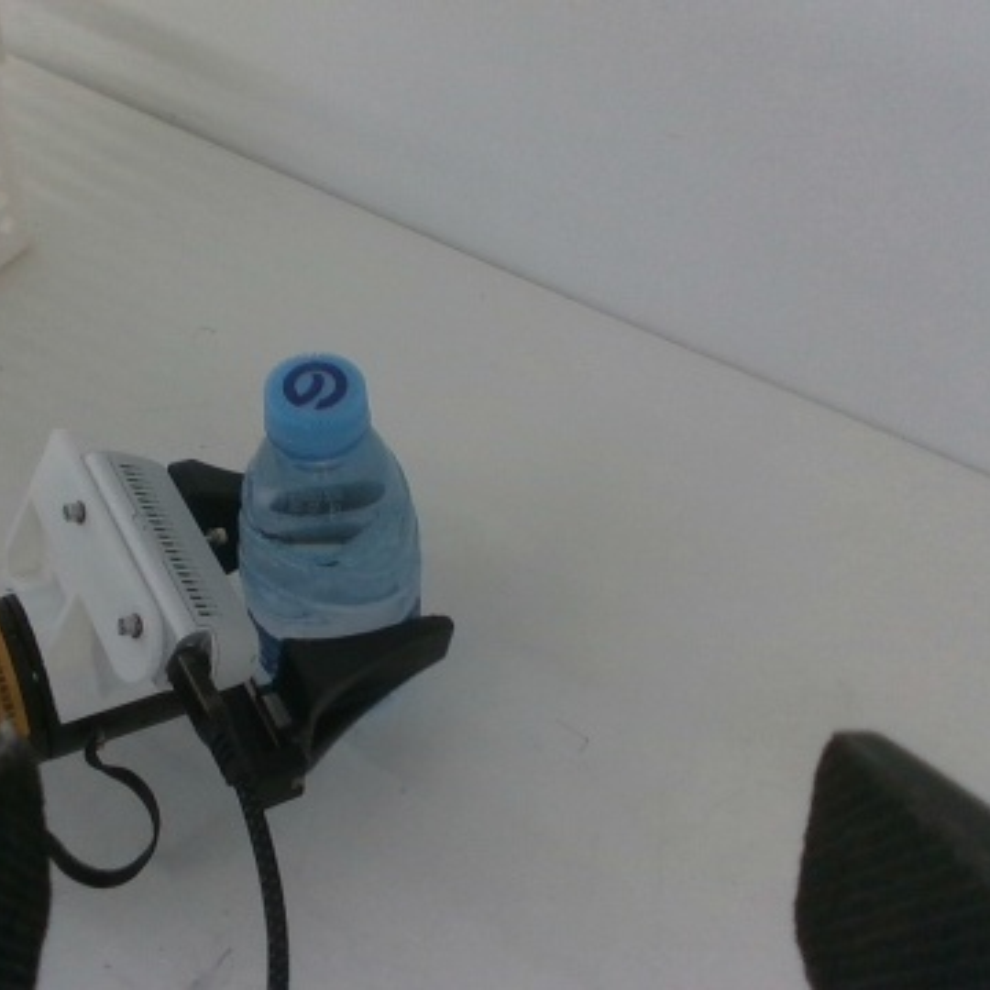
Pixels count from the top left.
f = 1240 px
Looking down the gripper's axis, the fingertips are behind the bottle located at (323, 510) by 10in.
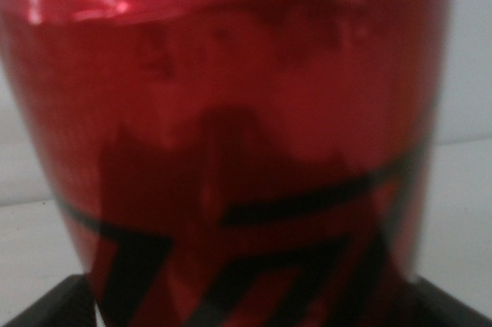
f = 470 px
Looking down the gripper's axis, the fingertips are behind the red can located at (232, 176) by 4in.
